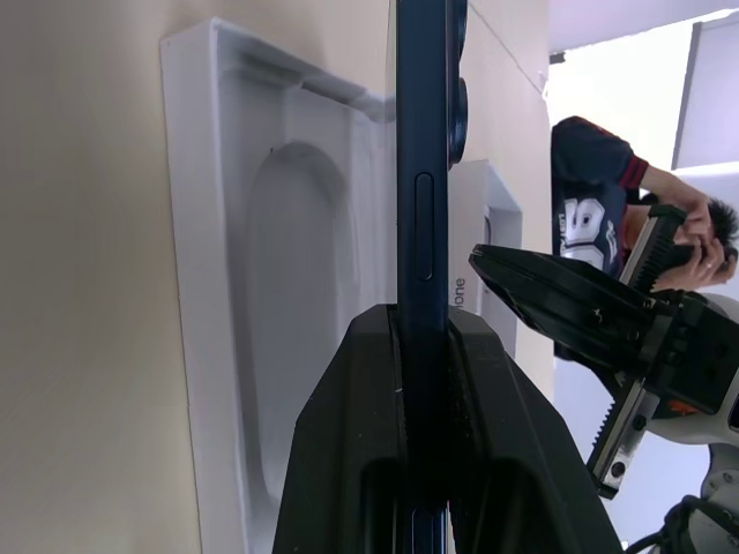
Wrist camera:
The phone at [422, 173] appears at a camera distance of 8 cm.
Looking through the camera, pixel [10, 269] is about 9 cm away.
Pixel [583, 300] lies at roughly 17 cm from the camera.
